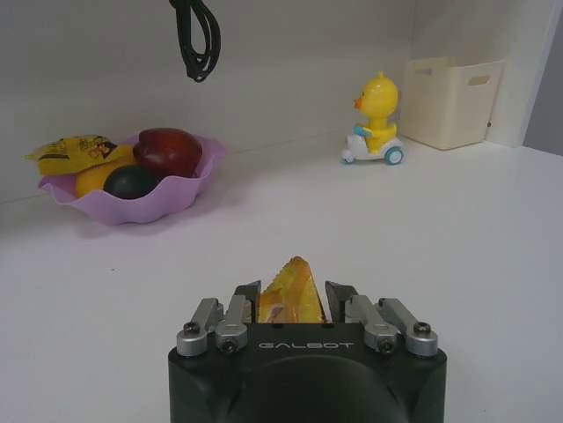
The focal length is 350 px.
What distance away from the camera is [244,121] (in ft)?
1.895

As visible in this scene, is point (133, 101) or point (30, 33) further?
point (133, 101)

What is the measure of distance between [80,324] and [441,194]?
391mm

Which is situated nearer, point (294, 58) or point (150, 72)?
point (150, 72)

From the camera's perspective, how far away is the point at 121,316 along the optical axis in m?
0.264

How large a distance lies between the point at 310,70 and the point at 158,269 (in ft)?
1.432

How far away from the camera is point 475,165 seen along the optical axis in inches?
18.84

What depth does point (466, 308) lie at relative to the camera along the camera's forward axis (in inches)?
9.59

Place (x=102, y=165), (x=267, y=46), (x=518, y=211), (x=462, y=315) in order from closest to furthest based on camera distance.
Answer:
(x=462, y=315), (x=518, y=211), (x=102, y=165), (x=267, y=46)

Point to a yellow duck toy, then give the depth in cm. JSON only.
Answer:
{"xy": [376, 119], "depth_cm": 48.0}

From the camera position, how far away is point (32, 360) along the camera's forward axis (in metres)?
0.233

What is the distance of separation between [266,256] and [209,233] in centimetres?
7.7

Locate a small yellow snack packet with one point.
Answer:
(292, 297)

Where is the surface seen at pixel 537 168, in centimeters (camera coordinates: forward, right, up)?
(45.4, 34.8, 6.2)

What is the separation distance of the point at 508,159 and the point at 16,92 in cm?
67.5

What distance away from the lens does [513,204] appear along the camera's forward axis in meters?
0.371

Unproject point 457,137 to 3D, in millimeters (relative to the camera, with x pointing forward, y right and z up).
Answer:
(535, 284, 122)

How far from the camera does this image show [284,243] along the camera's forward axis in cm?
33.7

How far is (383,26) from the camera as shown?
0.613 meters
